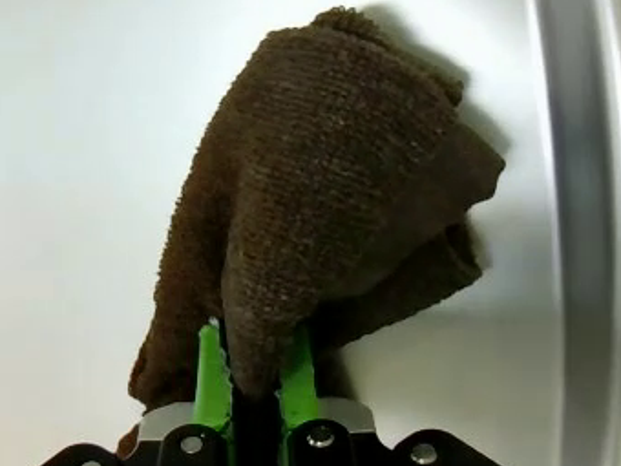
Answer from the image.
**Question:** which is nearer, the spot at pixel (x=44, y=194) or the spot at pixel (x=333, y=114)
**Answer:** the spot at pixel (x=333, y=114)

**Question:** Tell me the distance from the viewpoint to the spot at pixel (x=439, y=101).
**Answer:** around 11.7 centimetres

**Question:** whether the spot at pixel (x=84, y=364) is farther from the viewer than the spot at pixel (x=115, y=37)
**Answer:** yes

**Question:** Give an estimate of the distance between the spot at pixel (x=209, y=46) and the spot at pixel (x=84, y=364).
**Answer:** around 11.1 centimetres

**Question:** Is the separation between the spot at pixel (x=468, y=333) and the camera under 7 centimetres?
**Answer:** no

